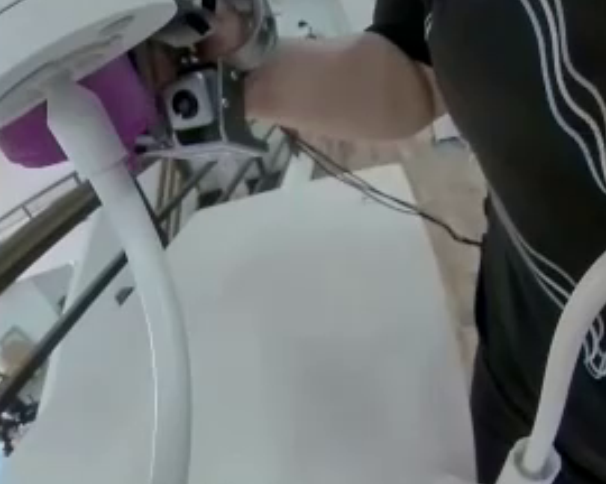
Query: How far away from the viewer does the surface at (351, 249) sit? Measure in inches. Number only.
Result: 26.4
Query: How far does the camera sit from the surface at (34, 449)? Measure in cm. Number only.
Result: 36.8
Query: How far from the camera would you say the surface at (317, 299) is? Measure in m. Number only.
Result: 0.560
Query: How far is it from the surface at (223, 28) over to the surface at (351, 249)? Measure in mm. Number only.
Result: 517
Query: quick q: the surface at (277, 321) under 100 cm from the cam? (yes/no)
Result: yes
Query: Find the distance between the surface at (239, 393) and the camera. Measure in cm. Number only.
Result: 41.8
